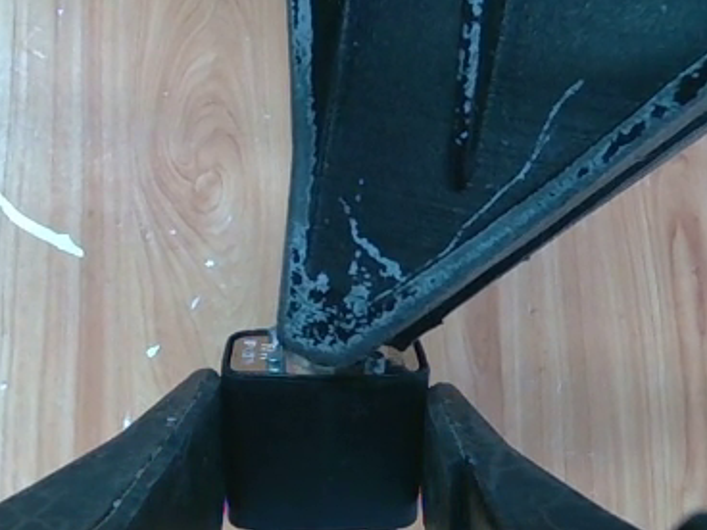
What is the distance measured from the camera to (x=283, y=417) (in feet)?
0.427

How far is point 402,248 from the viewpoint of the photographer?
11.0 cm

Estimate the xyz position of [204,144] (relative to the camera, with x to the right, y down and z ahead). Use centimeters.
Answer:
(-5.1, -4.1, 28.6)

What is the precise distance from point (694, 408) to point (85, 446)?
0.766 ft

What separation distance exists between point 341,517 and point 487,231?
0.194 feet

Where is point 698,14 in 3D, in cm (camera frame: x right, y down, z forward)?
(3.6, -2.6, 8.7)

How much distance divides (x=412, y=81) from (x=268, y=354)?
52 mm

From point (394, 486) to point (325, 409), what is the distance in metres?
0.018

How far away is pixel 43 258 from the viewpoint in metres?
0.266

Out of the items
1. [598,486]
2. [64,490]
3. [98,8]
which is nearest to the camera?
[64,490]

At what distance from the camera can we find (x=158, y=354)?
0.272 meters

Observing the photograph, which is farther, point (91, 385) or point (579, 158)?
point (91, 385)

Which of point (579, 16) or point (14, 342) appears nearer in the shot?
point (579, 16)

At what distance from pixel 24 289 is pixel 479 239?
0.200 metres

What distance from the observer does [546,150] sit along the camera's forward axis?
0.098 m

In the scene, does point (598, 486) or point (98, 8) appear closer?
point (98, 8)

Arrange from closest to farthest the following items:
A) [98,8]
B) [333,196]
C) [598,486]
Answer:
[333,196] → [98,8] → [598,486]

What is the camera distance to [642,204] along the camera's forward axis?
0.334m

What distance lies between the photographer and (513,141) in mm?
99

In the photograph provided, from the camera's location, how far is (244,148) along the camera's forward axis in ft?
0.951

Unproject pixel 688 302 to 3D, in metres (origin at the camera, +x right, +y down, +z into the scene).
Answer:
(0.137, 0.016, 0.335)

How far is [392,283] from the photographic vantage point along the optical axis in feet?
0.366
